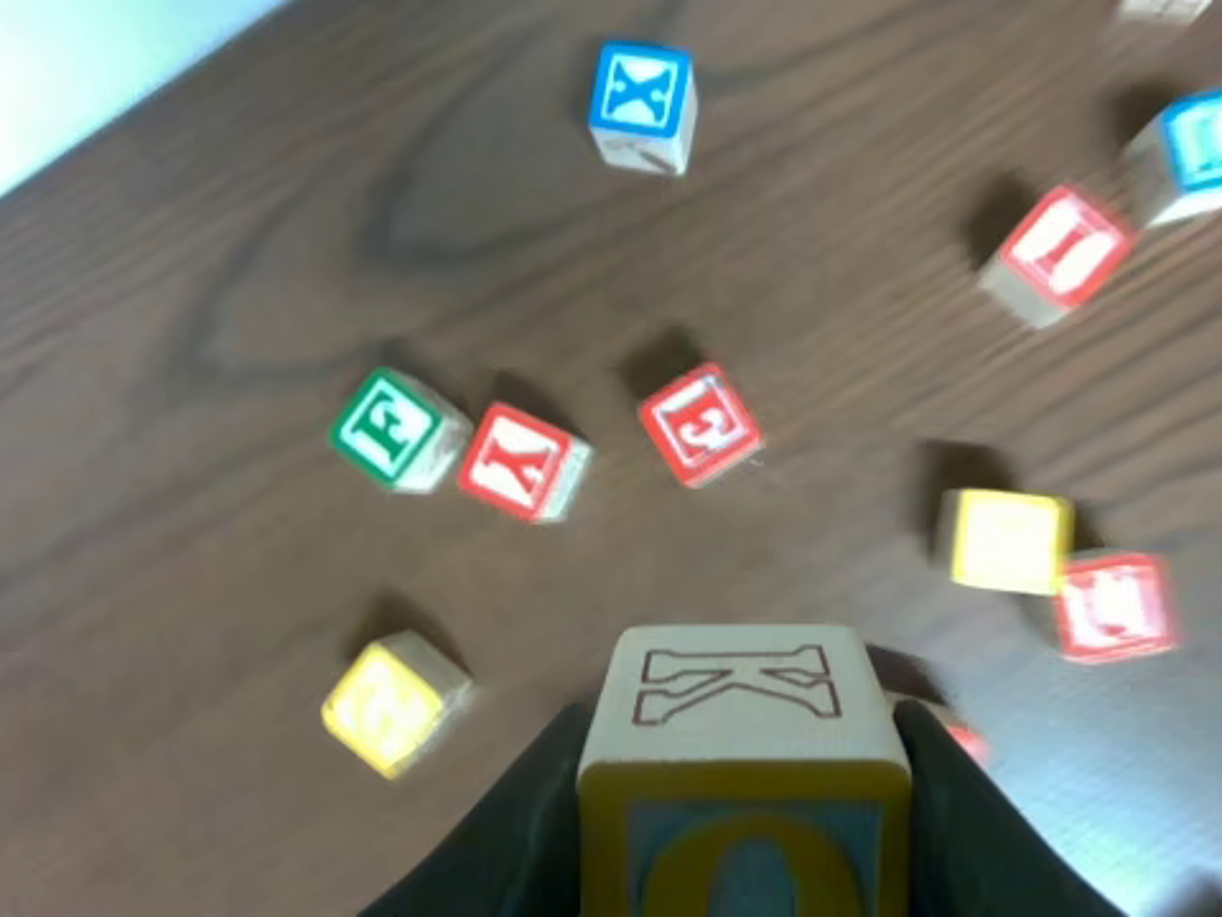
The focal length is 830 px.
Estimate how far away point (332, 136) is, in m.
0.316
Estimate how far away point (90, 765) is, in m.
0.303
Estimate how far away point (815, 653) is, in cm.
9.2
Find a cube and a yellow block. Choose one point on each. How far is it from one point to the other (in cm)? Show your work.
Cube: at (398, 431), depth: about 27.5 cm
Yellow block: at (1009, 526), depth: about 26.3 cm
Gap in the image plane: about 20.2 cm
Depth gap = 27.5 - 26.3 = 1.2 cm
Straight-line distance = sqrt(gap in the image plane^2 + depth gap^2) = sqrt(20.2^2 + 1.2^2) = 20.2 cm
